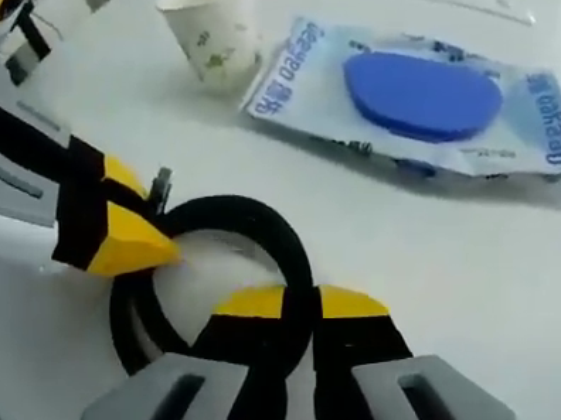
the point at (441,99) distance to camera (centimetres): 15.5
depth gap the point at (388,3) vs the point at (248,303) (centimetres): 14.3
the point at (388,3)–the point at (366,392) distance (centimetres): 32.2
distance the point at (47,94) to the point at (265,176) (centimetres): 36.3
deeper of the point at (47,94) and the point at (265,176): point at (47,94)
